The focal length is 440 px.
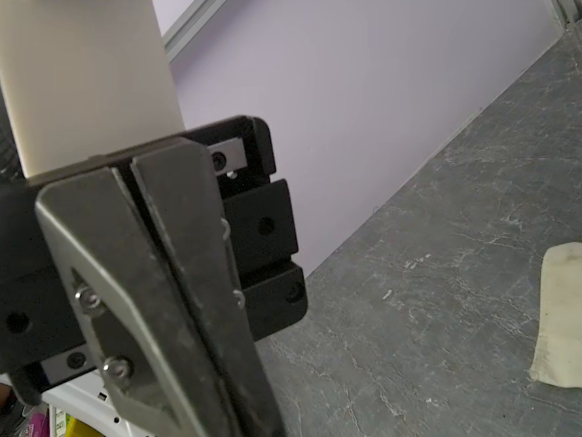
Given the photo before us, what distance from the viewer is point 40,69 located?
0.102 m

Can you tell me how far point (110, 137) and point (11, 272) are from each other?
4.3cm

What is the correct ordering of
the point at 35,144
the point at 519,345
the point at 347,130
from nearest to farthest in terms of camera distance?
the point at 35,144 < the point at 519,345 < the point at 347,130

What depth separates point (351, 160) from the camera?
74.8cm

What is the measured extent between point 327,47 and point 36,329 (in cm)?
64.4

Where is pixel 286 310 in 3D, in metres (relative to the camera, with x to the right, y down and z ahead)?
(-0.002, 0.030, 0.151)

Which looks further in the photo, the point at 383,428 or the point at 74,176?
the point at 383,428

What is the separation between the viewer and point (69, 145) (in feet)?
0.364

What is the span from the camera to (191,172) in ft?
0.356

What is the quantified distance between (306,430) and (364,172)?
1.329 feet

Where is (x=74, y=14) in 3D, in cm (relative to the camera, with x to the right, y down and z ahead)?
(-5.1, -4.4, 10.3)

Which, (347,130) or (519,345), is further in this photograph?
(347,130)

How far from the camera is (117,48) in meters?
0.112

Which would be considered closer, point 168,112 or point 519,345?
point 168,112

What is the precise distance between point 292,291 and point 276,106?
1.885 ft

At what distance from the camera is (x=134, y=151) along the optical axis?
4.63 inches

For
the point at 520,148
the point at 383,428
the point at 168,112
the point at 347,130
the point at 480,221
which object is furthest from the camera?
the point at 347,130

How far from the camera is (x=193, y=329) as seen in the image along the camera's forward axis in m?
0.077

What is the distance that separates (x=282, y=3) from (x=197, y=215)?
632mm

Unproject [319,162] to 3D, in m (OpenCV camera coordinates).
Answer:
(0.042, -0.081, 0.735)

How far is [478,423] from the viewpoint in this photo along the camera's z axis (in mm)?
397

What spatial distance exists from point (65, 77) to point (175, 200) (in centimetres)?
4.0

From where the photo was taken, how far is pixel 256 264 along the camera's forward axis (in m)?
0.152
